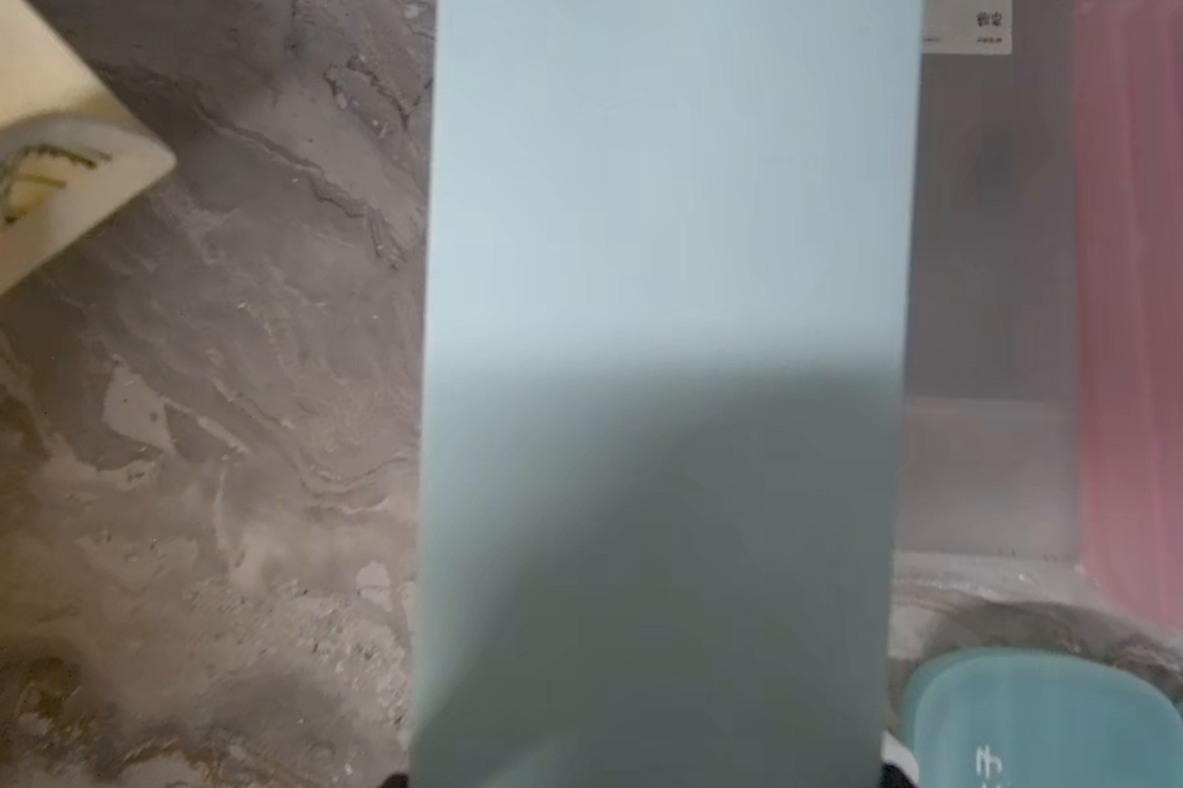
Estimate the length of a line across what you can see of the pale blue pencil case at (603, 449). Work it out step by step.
Physical size ≈ 5.0 cm
Edges: (422, 443), (898, 460)
Size in pixels = sqrt((898 - 422)^2 + (460 - 443)^2) = 476 px
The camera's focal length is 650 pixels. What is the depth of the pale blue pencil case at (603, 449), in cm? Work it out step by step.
Depth = focal length * physical size / size in pixels = 650 * 5.0 / 476 = 6.8 cm
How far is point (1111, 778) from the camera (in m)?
0.184
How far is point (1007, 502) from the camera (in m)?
0.205
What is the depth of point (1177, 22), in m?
0.207
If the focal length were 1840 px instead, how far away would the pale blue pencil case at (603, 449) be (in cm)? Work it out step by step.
Depth = focal length * physical size / size in pixels = 1840 * 5.0 / 476 = 19.3 cm
